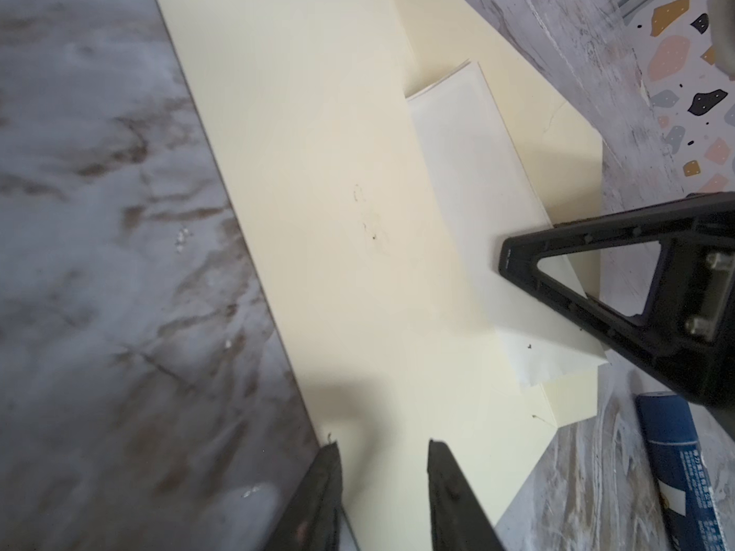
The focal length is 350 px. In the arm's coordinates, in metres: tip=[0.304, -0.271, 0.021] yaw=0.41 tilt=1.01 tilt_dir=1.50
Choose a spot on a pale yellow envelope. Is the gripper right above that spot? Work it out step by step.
Pale yellow envelope: at (323, 179)
Spot straight below the gripper: (357, 466)
Error right in the image: about -0.019 m
Error up in the image: about 0.082 m
Image right, in the arm's axes = (cos(yaw), sin(yaw)) = (cos(0.41), sin(0.41)) = (0.917, 0.399)
Image up, in the arm's axes = (-sin(yaw), cos(yaw)) = (-0.399, 0.917)
Move = error right * image right + error up * image up = -0.019 * (0.917, 0.399) + 0.082 * (-0.399, 0.917) = (-0.050, 0.068) m
Goal = tip + move = (0.304, -0.271) + (-0.050, 0.068) = (0.254, -0.203) m
Distance to move = sqrt((-0.050)^2 + 0.068^2) = 0.084 m
Lined up (within 0.02 m)? 0.084 >= 0.02, so no
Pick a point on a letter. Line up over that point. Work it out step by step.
Letter: at (475, 197)
Spot straight below the gripper: (357, 466)
Error right in the image: about 0.049 m
Error up in the image: about 0.095 m
Image right, in the arm's axes = (cos(yaw), sin(yaw)) = (cos(0.41), sin(0.41)) = (0.917, 0.399)
Image up, in the arm's axes = (-sin(yaw), cos(yaw)) = (-0.399, 0.917)
Move = error right * image right + error up * image up = 0.049 * (0.917, 0.399) + 0.095 * (-0.399, 0.917) = (0.007, 0.107) m
Goal = tip + move = (0.304, -0.271) + (0.007, 0.107) = (0.311, -0.164) m
Distance to move = sqrt(0.007^2 + 0.107^2) = 0.107 m
Lined up before moving (within 0.02 m)? 0.107 >= 0.02, so no
